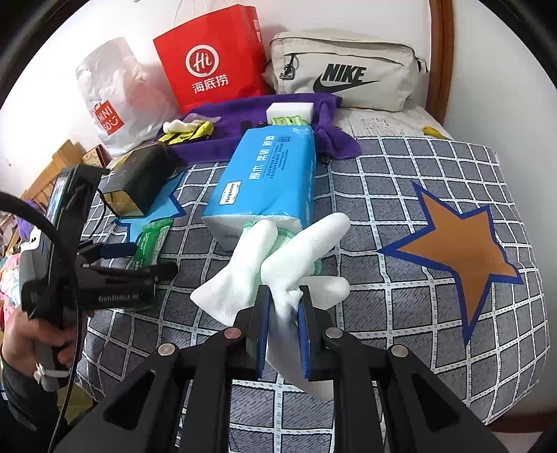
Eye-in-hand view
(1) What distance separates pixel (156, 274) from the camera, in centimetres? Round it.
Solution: Its depth is about 18 centimetres.
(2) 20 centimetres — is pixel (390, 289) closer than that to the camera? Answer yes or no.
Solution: yes
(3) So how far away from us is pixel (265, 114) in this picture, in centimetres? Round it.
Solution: It's 39 centimetres away.
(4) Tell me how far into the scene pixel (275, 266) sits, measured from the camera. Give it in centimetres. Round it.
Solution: About 12 centimetres.
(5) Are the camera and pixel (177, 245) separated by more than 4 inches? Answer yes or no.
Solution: yes
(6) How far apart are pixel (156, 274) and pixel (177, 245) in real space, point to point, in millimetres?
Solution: About 58 millimetres, straight-line.
